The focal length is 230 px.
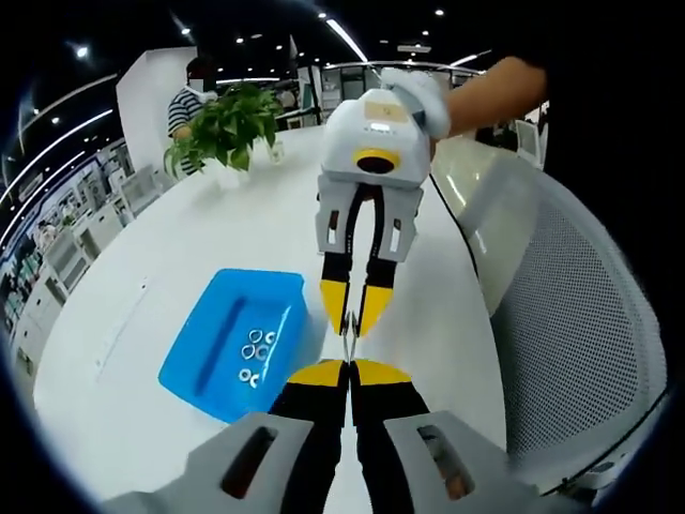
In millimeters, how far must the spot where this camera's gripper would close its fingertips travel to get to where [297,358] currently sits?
127

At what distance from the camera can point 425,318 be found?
0.794ft

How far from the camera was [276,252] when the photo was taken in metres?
0.362

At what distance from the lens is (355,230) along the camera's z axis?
0.387 meters

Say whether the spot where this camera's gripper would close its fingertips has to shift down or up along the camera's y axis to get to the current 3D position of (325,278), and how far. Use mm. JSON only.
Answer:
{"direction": "up", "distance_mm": 42}

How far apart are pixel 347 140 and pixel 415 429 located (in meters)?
0.132

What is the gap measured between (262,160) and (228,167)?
316 mm

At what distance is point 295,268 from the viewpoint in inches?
12.92

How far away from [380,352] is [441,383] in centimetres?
7.2

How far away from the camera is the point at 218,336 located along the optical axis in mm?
234

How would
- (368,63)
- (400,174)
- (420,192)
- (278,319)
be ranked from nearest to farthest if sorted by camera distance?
(400,174), (420,192), (278,319), (368,63)

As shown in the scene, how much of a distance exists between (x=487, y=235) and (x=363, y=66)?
6.564 meters

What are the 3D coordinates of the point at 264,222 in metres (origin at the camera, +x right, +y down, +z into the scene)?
(-0.172, -0.074, 0.444)

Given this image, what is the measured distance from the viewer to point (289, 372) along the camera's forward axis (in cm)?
20.6

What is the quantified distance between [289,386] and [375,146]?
12.3 cm

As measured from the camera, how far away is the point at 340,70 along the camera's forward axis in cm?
454.1

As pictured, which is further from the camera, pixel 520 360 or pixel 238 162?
pixel 238 162

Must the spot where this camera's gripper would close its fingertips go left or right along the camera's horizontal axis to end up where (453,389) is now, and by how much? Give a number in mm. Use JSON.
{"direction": "right", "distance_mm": 98}

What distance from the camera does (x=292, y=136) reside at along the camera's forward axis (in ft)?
4.253

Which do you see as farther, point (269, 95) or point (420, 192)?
point (269, 95)

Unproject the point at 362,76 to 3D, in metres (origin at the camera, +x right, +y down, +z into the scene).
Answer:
(0.397, -4.921, 4.688)

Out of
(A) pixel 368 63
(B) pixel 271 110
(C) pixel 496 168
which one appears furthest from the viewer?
(A) pixel 368 63

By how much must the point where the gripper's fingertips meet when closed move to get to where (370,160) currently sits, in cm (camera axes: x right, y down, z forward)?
(1.0, -11.5, 0.6)

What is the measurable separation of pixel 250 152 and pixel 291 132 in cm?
111.9

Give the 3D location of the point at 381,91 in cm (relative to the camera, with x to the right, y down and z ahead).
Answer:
(2.1, -10.3, 11.2)

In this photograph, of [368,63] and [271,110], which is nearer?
[271,110]

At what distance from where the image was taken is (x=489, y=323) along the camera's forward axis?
0.222 metres
